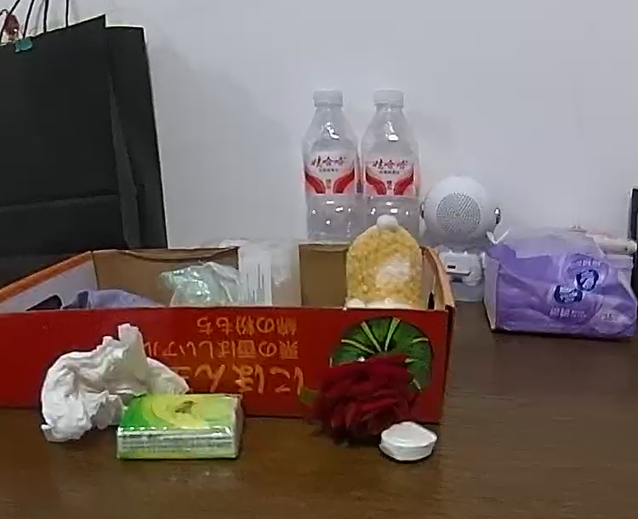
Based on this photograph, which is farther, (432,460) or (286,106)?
(286,106)

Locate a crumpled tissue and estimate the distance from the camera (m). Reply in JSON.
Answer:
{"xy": [96, 390], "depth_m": 0.343}

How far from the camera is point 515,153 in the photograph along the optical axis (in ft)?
2.324

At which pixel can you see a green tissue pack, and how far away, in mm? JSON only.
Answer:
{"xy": [181, 427], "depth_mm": 319}

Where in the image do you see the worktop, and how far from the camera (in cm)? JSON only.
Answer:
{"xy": [232, 514], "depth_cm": 27.1}

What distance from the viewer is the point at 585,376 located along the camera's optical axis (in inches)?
17.63

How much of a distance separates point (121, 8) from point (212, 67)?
146 millimetres

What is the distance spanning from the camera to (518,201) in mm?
718

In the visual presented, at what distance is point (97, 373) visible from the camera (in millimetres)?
342

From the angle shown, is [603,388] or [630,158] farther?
[630,158]

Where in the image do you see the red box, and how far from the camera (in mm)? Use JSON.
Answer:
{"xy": [215, 361], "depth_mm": 366}

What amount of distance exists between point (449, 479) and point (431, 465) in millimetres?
15

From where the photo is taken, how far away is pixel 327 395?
32.5 centimetres

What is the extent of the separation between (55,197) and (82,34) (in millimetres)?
187

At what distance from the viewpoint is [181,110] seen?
2.445 feet

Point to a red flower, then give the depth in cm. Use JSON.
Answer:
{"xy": [360, 399], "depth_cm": 32.7}

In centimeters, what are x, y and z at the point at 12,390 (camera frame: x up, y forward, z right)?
(-8.3, 38.9, -20.8)

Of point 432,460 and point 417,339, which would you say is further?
point 417,339

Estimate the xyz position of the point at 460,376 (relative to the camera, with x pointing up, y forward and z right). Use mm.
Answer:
(-81, 446, 103)

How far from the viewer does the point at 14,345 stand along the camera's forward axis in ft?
1.247

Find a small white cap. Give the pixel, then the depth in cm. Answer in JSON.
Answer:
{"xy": [408, 442], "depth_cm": 31.6}

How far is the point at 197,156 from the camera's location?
75.4cm

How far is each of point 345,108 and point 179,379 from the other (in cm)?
44.7
